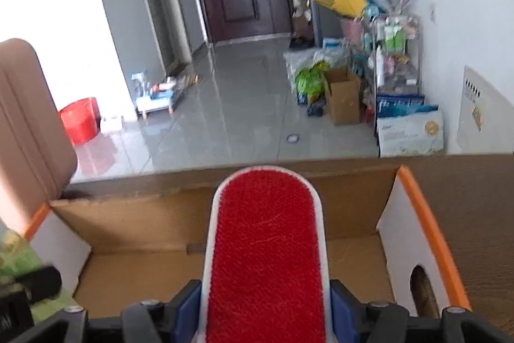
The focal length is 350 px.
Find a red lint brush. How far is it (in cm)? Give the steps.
Location: (267, 270)
Edges: (203, 274), (328, 275)
Size in the image = sqrt((328 - 203)^2 + (275 - 274)^2) = 125 px
Physical size: about 4.8 cm
Distance = focal length * physical size / size in the image = 350 * 4.8 / 125 = 13.4 cm
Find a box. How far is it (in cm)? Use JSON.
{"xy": [425, 241], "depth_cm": 20.8}
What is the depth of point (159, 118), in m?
2.628
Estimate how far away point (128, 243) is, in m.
0.325
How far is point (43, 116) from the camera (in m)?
0.359
